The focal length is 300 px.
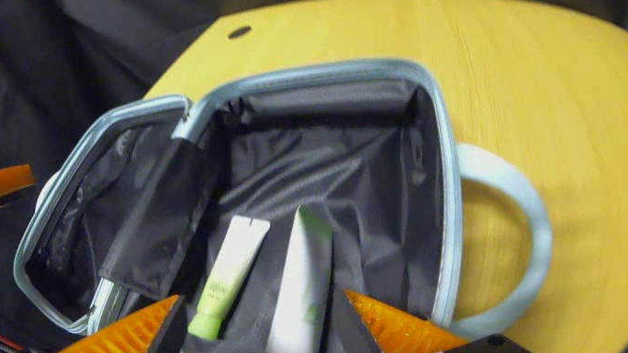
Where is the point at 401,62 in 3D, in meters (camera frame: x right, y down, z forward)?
(0.079, -0.109, 0.229)

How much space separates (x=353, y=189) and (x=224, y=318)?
6.75 inches

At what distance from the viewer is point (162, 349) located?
3.24 inches

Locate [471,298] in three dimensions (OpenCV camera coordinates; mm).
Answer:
(130, 106, 191)

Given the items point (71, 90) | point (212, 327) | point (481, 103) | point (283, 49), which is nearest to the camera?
point (212, 327)

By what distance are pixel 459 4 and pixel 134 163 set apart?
548 millimetres

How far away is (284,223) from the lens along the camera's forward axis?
0.263 m

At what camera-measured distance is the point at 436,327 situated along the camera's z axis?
10.2 cm

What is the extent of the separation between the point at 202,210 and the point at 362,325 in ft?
0.631

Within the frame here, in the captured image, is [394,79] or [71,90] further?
[71,90]

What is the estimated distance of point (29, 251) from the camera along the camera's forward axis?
0.776 ft

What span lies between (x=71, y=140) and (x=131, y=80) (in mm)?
343

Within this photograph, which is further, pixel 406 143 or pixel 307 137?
pixel 307 137

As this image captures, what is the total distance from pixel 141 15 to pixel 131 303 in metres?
0.633

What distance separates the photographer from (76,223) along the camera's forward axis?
0.937 feet

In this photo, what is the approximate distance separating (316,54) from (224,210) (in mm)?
280

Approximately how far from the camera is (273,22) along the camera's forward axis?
49.7 centimetres

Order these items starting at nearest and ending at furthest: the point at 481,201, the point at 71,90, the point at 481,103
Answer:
the point at 481,201 → the point at 481,103 → the point at 71,90

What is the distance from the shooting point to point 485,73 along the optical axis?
274 mm

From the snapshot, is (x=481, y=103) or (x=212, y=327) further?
(x=481, y=103)

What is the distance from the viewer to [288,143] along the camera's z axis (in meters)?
0.313

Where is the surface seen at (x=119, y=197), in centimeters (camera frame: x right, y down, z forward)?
(-23.1, 3.0, 29.6)

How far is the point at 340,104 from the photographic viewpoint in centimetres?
27.5
